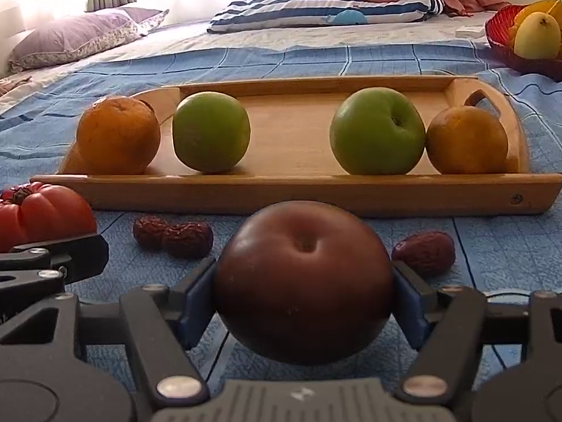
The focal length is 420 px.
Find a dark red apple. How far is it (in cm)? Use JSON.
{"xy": [304, 285], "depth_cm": 10.7}
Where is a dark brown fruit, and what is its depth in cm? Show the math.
Position in the image: (184, 239)
Endpoints: (188, 222), (188, 258)
Apparent size = 258 - 222 = 36 px
Actual size ≈ 1.9 cm
Distance from the camera = focal length · actual size / apparent size = 420 · 1.9 / 36 = 22.2 cm
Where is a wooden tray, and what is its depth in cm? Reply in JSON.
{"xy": [288, 162], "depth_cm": 31.3}
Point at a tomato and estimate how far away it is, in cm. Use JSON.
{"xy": [27, 213], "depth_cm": 14.8}
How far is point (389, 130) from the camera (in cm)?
24.1
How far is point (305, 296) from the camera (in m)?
0.106
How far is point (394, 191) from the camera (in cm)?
23.7
